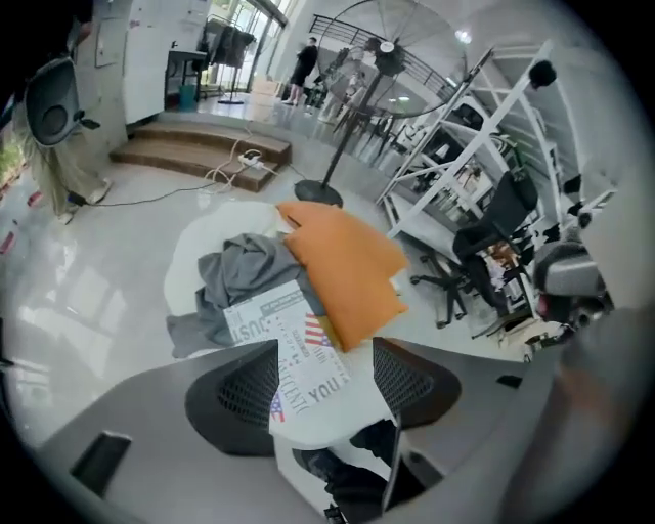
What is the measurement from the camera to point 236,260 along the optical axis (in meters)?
0.345

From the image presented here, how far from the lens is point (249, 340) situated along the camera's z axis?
0.276 metres

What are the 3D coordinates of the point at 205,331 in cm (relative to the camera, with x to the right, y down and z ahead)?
(-28.2, 15.5, 28.8)

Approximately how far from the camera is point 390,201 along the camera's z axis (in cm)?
144.5

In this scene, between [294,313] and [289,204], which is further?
[289,204]

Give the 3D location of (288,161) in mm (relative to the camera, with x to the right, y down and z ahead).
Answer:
(-371, -992, 1300)

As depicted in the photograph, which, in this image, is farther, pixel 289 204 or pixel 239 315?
pixel 289 204

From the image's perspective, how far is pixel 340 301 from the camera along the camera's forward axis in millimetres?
352

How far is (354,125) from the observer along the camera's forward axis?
2.502 feet

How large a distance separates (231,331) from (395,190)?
183.2 cm

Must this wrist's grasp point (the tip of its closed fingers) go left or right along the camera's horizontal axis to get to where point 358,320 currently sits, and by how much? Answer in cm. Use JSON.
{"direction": "right", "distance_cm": 6.8}

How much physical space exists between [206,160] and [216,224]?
89.1 centimetres

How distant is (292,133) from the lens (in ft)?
3.784

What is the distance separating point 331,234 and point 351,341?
0.279 m

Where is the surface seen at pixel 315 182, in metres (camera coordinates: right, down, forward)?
(-0.094, -0.693, 1.217)

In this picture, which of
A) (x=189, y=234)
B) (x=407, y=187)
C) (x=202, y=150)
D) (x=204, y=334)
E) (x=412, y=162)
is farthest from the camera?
(x=407, y=187)

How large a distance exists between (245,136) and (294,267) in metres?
1.455

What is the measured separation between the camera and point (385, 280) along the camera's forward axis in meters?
0.375

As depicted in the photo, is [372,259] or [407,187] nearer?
[372,259]

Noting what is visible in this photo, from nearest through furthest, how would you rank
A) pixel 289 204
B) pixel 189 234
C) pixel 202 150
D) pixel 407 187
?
pixel 189 234, pixel 289 204, pixel 202 150, pixel 407 187

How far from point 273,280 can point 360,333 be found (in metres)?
0.247

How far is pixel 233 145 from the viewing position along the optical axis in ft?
3.104

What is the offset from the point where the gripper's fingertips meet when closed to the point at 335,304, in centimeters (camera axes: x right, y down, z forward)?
(1.2, 4.2, 24.9)

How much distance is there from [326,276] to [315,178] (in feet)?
4.432

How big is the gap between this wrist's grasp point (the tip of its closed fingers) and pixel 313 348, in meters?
0.242

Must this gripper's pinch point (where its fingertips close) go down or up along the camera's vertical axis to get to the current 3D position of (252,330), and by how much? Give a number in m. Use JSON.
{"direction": "down", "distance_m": 0.082}

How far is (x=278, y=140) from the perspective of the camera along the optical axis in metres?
1.177
